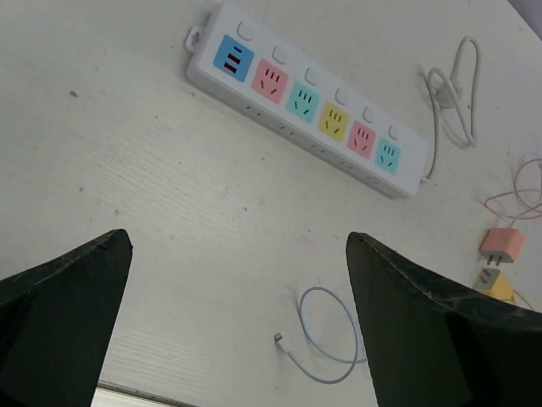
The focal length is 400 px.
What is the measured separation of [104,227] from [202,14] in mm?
226

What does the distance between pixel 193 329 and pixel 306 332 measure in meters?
0.128

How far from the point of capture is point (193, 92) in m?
0.379

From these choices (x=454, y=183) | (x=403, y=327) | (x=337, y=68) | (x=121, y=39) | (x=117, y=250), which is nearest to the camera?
(x=403, y=327)

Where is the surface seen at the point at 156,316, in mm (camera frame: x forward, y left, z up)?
(355, 103, -102)

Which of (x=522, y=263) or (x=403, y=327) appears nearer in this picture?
(x=403, y=327)

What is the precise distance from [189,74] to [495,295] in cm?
49.8

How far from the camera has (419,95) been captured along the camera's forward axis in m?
0.541

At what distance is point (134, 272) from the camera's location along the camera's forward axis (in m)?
0.346

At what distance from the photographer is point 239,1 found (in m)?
0.408

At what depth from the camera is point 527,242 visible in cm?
65.8

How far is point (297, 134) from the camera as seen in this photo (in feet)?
1.363

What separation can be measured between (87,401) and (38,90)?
0.282m

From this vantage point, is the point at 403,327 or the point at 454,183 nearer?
the point at 403,327

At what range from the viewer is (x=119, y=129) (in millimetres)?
343

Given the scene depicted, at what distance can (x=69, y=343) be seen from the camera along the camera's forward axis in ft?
0.332

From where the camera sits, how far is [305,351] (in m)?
0.435

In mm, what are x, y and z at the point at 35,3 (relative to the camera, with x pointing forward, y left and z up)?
(311, 193, 164)

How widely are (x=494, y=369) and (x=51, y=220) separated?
0.329 meters

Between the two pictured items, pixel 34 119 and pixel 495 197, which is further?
pixel 495 197

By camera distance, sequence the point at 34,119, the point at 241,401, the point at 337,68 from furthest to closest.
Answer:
the point at 337,68 > the point at 241,401 > the point at 34,119

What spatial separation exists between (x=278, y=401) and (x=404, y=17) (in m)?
0.496

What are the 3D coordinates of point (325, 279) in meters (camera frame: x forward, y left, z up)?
(0.452, -0.061, -0.085)
